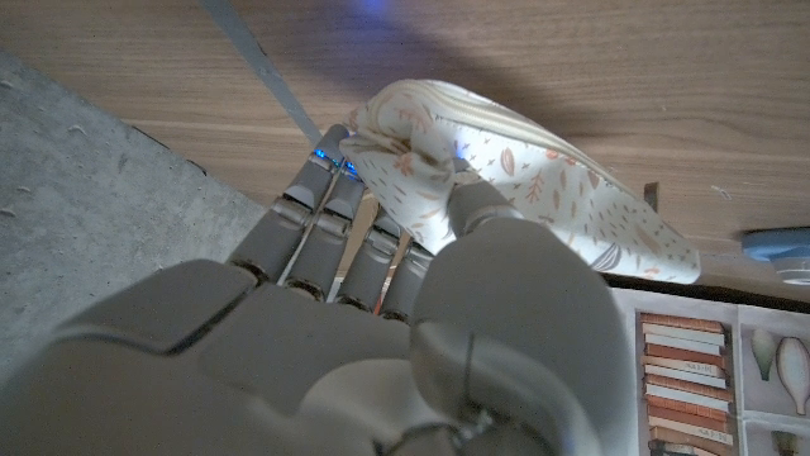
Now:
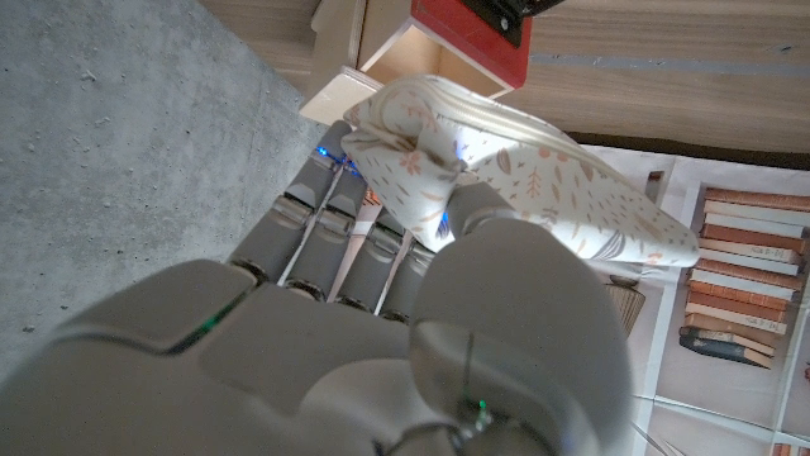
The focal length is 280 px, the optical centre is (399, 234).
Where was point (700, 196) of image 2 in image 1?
[637, 320]
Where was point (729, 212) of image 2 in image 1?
[661, 332]
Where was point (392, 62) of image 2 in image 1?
hidden
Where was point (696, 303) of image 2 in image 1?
[656, 416]
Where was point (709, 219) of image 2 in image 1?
[648, 339]
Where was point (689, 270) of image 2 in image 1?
[642, 383]
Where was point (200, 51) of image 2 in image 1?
[236, 225]
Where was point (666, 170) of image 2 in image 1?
hidden
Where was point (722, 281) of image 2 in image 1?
[670, 395]
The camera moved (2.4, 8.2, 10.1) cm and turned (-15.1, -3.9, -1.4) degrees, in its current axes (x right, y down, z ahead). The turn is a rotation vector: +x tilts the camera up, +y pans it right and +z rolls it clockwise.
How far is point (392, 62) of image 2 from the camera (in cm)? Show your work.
Match in image 1: hidden, so can't triangulate
Depth ≈ 30.6 cm
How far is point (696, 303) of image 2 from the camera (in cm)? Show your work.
Match in image 1: (656, 416)
Lens distortion: small, but non-square pixels can throw off triangulation
Depth ≈ 47.7 cm
